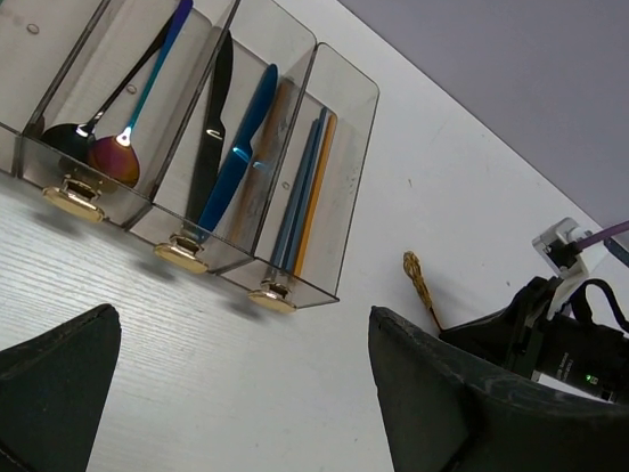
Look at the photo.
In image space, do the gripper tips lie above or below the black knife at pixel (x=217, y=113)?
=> Below.
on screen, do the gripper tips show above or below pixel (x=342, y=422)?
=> Above.
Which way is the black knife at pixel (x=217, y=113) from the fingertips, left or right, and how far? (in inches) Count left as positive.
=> 1.3
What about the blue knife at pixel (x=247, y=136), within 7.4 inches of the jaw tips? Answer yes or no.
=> No.
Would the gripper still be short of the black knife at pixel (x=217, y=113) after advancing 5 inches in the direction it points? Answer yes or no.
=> Yes.
